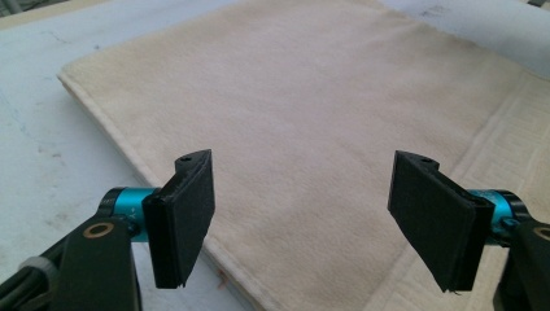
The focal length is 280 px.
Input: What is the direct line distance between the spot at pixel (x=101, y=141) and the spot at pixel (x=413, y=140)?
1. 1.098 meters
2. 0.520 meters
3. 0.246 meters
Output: 3. 0.246 meters
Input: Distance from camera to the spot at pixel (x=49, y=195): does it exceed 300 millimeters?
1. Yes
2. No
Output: 2. No
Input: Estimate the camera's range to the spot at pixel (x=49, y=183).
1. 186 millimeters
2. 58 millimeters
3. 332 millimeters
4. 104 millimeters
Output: 1. 186 millimeters
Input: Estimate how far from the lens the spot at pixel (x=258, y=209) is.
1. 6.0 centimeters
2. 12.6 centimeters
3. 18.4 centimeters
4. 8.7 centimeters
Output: 3. 18.4 centimeters
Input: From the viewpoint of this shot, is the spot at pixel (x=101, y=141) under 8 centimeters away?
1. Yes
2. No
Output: 2. No
